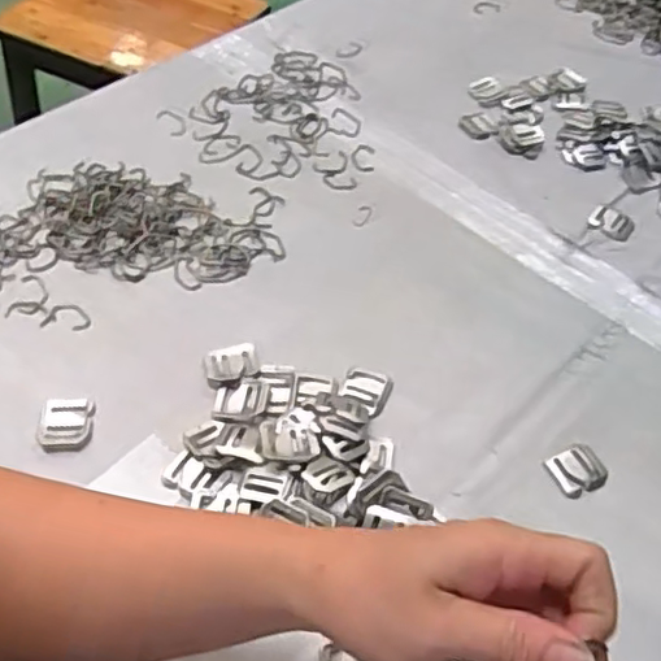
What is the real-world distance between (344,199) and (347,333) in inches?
5.84

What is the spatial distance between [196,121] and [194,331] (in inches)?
9.73

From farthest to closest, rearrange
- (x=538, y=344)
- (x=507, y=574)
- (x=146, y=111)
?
1. (x=146, y=111)
2. (x=538, y=344)
3. (x=507, y=574)

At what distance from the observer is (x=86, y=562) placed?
336 millimetres

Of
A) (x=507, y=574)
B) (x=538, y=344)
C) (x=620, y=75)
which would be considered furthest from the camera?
(x=620, y=75)

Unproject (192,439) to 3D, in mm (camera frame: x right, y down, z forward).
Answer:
(-84, 67, 480)

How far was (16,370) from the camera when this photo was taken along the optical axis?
506 millimetres

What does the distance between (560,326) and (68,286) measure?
358 millimetres

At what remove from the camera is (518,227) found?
2.090 ft

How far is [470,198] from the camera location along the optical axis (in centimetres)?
66.0

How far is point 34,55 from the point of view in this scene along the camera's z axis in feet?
3.535

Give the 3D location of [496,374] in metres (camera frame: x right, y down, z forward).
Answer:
(0.114, 0.030, 0.533)

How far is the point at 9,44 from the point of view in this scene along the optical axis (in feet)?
3.546

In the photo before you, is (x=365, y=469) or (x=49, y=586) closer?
(x=49, y=586)

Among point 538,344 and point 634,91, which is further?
point 634,91

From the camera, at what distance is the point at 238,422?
492 millimetres

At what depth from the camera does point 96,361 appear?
520mm

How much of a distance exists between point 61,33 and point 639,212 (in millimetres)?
816

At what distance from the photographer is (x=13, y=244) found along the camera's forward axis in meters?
0.579

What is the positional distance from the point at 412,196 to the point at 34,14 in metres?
0.736

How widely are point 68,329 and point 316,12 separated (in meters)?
0.493

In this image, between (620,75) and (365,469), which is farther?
(620,75)

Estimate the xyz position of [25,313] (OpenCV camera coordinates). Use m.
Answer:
(-0.210, -0.012, 0.539)
